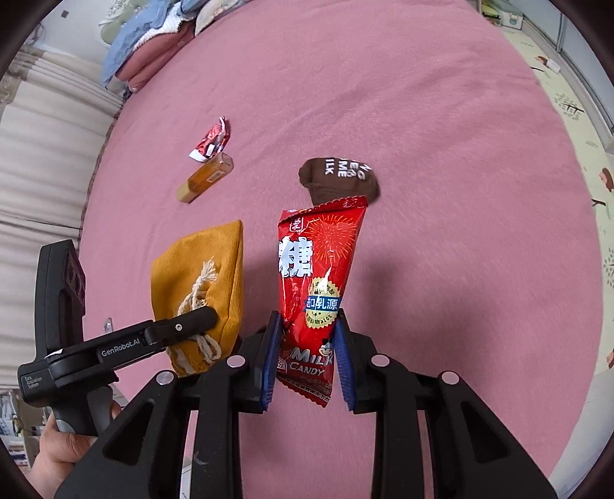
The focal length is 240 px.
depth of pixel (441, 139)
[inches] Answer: 8.1 inches.
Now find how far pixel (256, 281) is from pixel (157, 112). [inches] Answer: 30.1 inches.
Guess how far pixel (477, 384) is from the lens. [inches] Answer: 6.3 inches.
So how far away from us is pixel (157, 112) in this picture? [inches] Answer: 23.0 inches.
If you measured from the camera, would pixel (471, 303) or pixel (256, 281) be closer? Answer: Pixel (471, 303).
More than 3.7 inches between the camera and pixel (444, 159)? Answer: Yes.
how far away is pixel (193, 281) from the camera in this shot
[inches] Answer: 8.0 inches.
